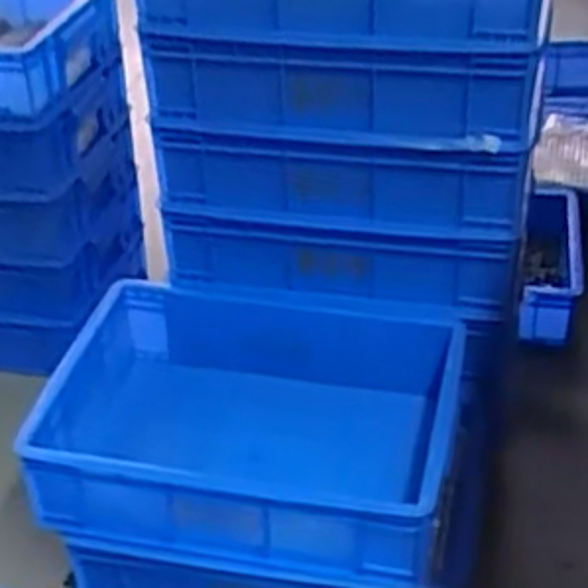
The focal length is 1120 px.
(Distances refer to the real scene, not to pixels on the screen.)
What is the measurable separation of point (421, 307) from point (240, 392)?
0.239m

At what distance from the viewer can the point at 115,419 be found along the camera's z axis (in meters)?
1.311

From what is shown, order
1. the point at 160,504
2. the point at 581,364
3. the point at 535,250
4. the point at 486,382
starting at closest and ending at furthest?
the point at 160,504, the point at 486,382, the point at 581,364, the point at 535,250

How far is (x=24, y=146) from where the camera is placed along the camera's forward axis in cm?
143.7

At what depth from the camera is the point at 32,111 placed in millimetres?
1415

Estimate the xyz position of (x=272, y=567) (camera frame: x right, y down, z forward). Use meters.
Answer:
(-0.021, 0.266, 1.081)

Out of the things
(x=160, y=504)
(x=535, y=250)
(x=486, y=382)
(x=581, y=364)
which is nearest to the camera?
(x=160, y=504)

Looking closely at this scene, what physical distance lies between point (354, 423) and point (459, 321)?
171 millimetres

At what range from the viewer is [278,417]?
130.4 centimetres

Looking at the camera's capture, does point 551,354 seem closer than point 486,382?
No

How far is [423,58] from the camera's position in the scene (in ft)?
3.487

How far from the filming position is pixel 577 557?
1.340 meters

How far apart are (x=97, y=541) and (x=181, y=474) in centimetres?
14.0

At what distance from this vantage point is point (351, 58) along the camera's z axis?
3.577ft

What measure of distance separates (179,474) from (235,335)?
28.5cm

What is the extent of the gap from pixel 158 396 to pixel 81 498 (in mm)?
250

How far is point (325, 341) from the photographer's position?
1270 mm

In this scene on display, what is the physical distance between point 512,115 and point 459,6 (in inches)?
4.87

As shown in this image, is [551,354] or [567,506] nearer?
[567,506]

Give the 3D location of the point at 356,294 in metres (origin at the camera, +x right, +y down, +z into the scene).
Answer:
(0.070, 0.000, 1.242)

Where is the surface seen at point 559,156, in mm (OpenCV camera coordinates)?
(440, -228, 1872)

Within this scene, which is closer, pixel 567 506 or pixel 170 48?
pixel 170 48

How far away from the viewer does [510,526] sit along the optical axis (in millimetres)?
1374
